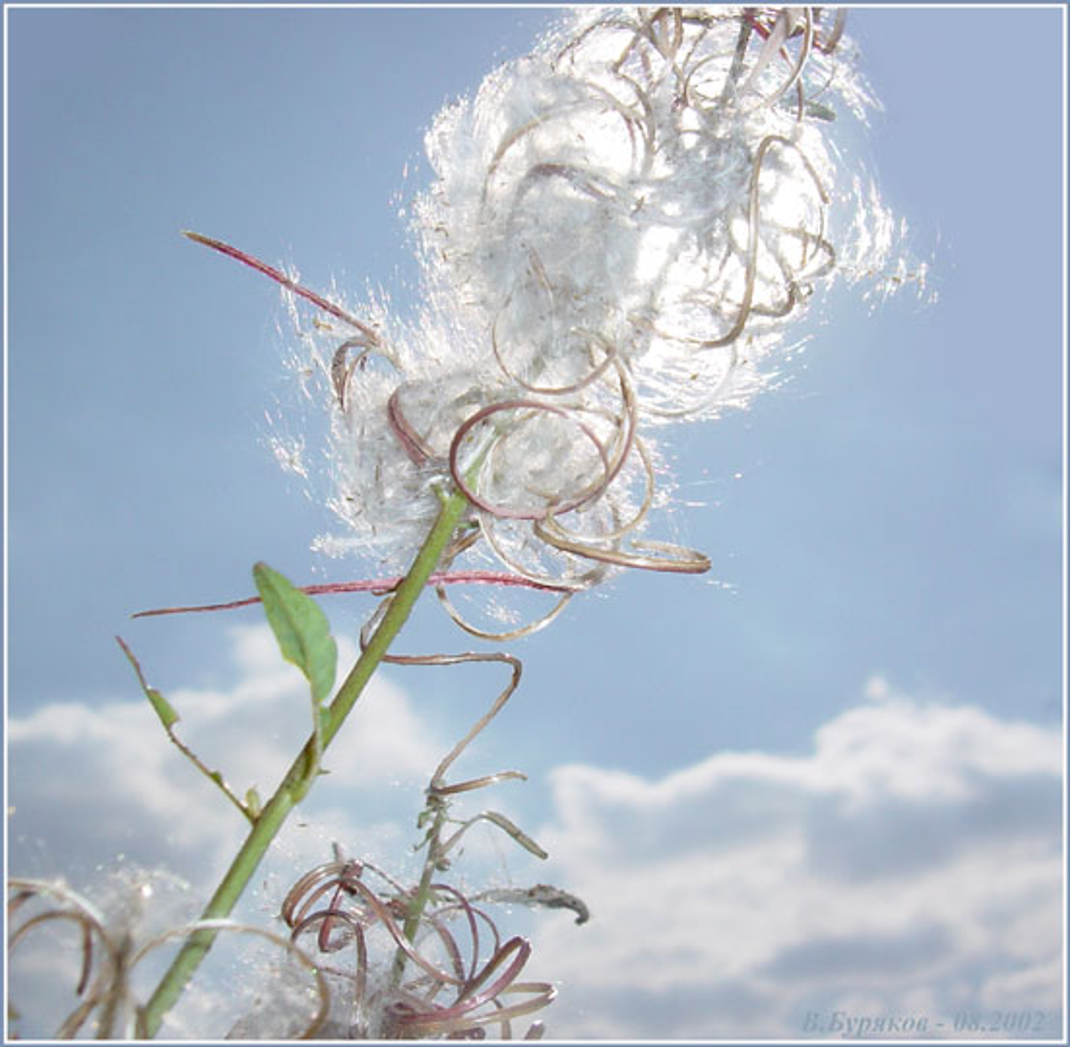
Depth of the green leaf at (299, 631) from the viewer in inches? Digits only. 9.5
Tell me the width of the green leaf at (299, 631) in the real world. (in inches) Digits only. 0.3
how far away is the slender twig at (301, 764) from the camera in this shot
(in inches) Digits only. 9.9
